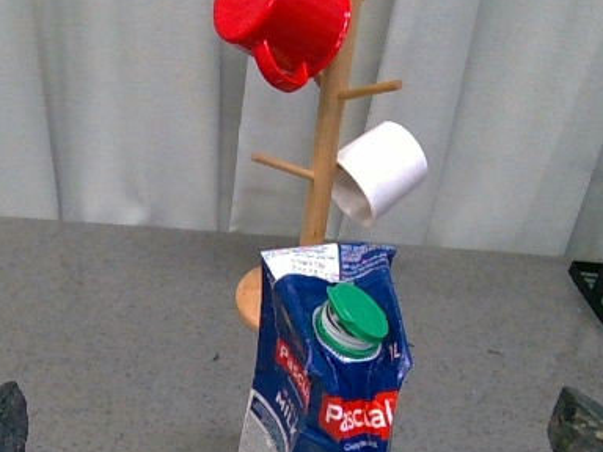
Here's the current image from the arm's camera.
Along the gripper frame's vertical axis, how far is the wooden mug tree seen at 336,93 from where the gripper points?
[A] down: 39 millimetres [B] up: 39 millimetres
[A]
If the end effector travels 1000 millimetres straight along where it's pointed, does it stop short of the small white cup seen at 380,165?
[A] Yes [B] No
[B]
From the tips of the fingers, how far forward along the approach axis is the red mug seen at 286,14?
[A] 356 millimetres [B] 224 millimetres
[A]
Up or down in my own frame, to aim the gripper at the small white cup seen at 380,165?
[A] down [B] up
[A]
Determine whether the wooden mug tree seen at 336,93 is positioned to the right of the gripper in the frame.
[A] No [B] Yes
[B]
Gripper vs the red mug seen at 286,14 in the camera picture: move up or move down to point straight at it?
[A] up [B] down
[A]
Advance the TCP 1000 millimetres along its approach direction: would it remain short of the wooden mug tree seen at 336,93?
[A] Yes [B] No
[B]
